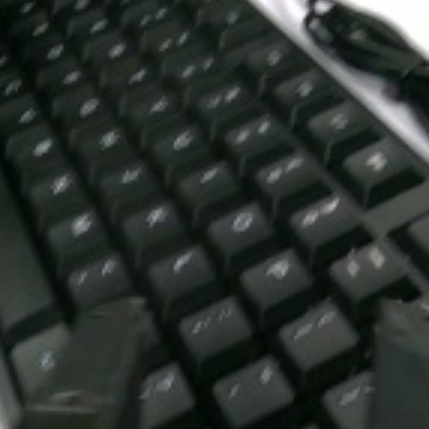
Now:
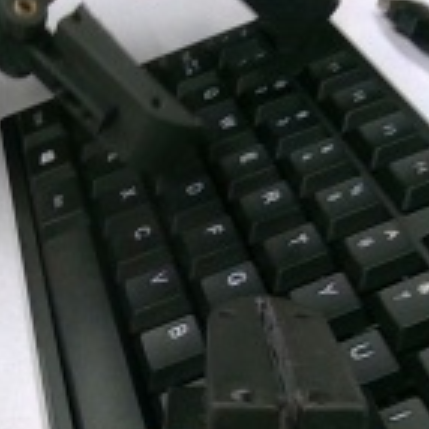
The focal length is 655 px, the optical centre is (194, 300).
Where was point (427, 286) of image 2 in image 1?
[233, 95]
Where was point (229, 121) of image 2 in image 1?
[81, 4]
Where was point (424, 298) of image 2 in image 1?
[231, 103]
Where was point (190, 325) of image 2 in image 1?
[52, 145]
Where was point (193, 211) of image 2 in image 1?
[53, 69]
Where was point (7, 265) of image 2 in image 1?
out of view
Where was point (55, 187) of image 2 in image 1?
out of view
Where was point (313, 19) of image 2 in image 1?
out of view
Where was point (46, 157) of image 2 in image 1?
out of view
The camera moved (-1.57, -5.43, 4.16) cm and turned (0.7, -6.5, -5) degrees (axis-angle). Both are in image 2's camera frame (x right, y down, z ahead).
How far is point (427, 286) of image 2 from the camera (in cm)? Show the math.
Match in image 1: (233, 95)
Lens distortion: small
With the camera's turn undone = (233, 95) rotated by (-0.7, 6.5, 5) degrees = (326, 108)
Parallax in y = 108 − 286 = -178 px
Pixels from centre = 108 − 300 = -192 px
Depth = (focal length × move down − pixels from centre × move ahead) / parallax = (655 × (-5.43) − (-192) × 4.16) / (-178) = (-3556.65 − (-798.72)) / (-178) = -2757.93 / (-178) = 15.5 cm
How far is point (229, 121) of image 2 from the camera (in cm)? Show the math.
Match in image 1: (81, 4)
Lens distortion: small
With the camera's turn undone = (81, 4) rotated by (-0.7, 6.5, 5) degrees = (182, 11)
Parallax in y = 11 − 121 = -110 px
Pixels from centre = 11 − 300 = -289 px
Depth = (focal length × move down − pixels from centre × move ahead) / parallax = (655 × (-5.43) − (-289) × 4.16) / (-110) = (-3556.65 − (-1202.24)) / (-110) = -2354.41 / (-110) = 21.4 cm
